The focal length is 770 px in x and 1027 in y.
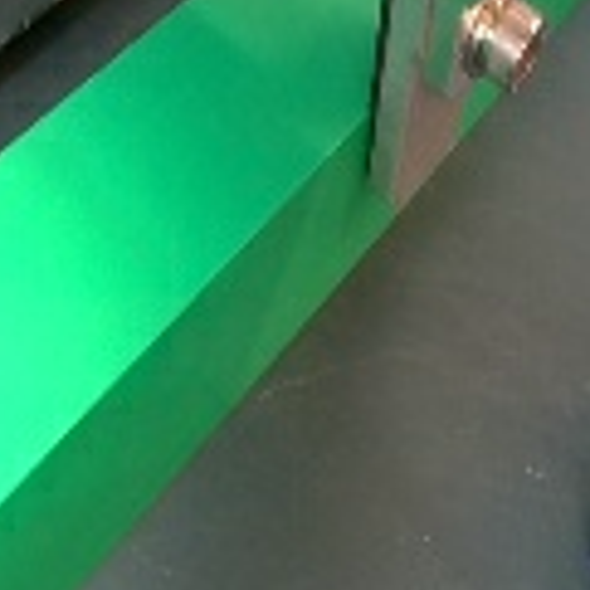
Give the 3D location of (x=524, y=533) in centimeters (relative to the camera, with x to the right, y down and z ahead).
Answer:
(4.0, 3.2, 13.8)

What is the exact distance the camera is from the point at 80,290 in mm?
124

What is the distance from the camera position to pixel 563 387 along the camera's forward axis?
0.151m

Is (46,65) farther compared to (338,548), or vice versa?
(46,65)

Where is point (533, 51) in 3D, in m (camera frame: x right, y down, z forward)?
(0.040, -0.031, 0.127)

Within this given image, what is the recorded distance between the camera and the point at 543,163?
0.175m

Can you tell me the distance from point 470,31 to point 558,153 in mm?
58

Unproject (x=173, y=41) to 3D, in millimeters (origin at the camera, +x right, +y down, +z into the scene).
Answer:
(-24, -38, 148)

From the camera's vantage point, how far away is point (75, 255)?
0.127m

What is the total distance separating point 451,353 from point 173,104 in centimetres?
6.5

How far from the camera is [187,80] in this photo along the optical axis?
144mm

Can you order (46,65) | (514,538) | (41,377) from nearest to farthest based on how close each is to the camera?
1. (41,377)
2. (514,538)
3. (46,65)

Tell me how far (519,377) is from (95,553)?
0.083 m

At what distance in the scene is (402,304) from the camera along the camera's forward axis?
15.6 cm

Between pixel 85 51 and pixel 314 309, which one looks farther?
pixel 85 51

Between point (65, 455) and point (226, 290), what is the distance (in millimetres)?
34

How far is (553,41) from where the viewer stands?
192mm

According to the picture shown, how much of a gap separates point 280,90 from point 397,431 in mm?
53

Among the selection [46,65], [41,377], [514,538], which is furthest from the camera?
[46,65]

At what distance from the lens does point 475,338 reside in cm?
15.4

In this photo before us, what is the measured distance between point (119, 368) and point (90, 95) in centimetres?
4.4

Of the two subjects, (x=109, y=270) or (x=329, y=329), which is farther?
(x=329, y=329)

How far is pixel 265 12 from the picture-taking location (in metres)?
0.154
